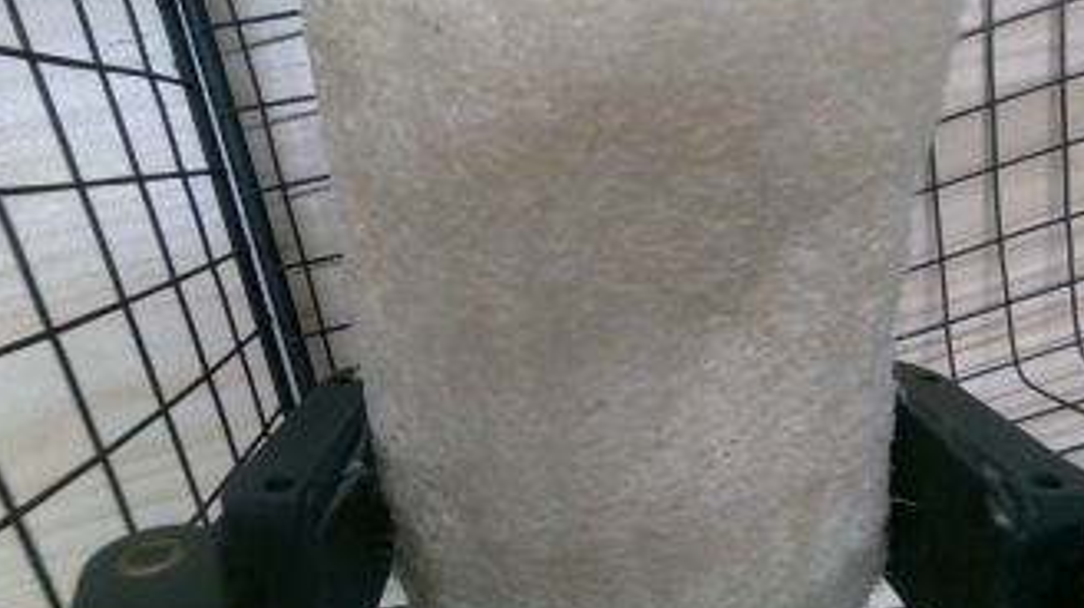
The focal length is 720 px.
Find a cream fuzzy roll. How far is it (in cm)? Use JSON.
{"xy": [629, 133], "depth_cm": 4.9}
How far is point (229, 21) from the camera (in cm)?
11.5
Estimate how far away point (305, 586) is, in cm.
6.9
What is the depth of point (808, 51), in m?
0.048
